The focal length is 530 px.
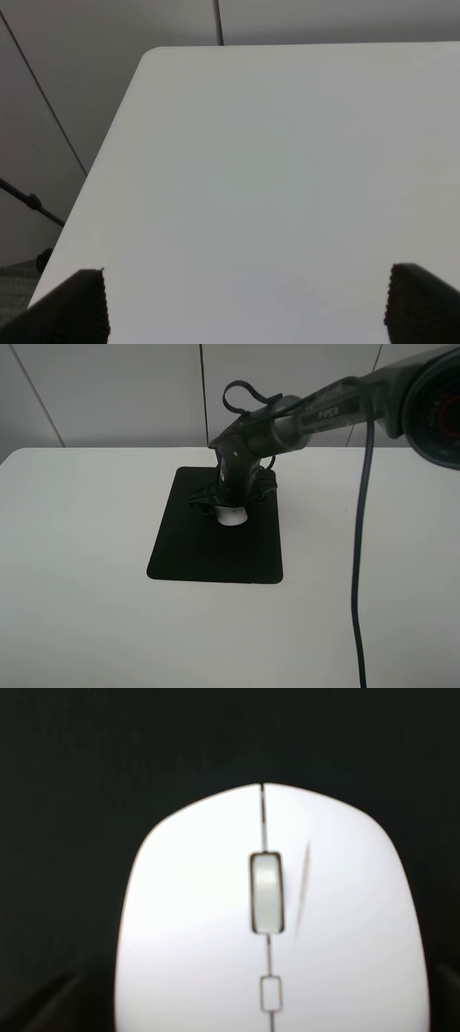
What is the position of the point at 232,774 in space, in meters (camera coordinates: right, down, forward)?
(0.001, -0.021, 0.128)

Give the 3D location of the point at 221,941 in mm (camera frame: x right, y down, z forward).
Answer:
(-2, 15, 98)

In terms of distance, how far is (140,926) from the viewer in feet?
0.33

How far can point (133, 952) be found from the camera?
101 millimetres

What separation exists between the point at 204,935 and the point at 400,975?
3.7 cm

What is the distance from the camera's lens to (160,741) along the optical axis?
5.06 inches

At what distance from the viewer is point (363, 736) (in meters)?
0.13

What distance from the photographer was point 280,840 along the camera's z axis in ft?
0.34

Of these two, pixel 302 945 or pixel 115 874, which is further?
pixel 115 874

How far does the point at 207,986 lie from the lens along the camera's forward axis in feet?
0.32

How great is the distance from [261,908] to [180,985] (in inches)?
0.80

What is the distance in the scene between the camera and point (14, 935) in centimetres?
12.8

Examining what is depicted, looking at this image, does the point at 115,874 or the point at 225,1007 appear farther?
the point at 115,874

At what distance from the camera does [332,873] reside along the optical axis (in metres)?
0.10

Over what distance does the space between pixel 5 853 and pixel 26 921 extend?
0.66 inches

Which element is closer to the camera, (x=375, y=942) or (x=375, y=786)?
(x=375, y=942)

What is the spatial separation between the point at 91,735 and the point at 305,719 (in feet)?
0.17

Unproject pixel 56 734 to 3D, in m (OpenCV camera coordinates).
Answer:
(-0.041, -0.030, 0.130)

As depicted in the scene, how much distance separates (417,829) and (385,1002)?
1.83 inches

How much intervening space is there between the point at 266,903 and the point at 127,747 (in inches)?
2.19

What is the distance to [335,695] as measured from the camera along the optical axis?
12.6 centimetres
